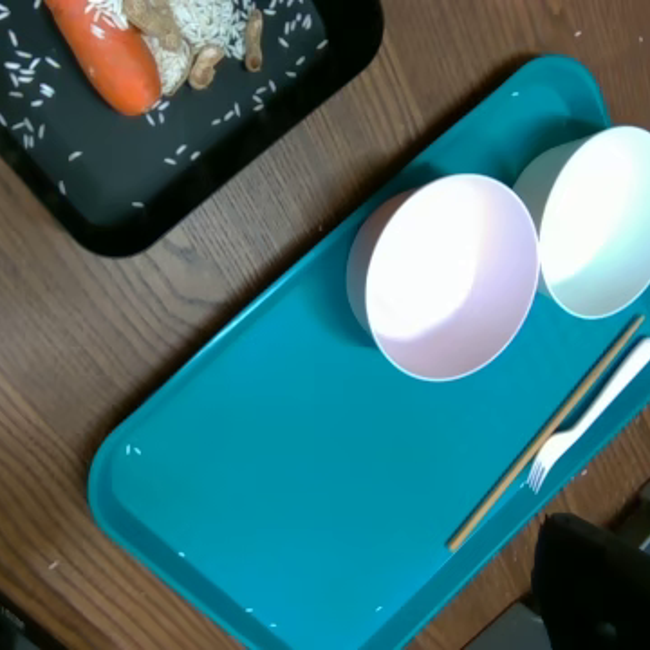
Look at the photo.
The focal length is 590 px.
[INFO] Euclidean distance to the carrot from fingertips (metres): 0.230
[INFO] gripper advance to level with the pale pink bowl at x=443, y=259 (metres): 0.279
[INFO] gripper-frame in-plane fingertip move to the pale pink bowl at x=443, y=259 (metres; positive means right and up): [0.117, -0.052]
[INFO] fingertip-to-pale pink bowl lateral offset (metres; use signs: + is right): 0.117
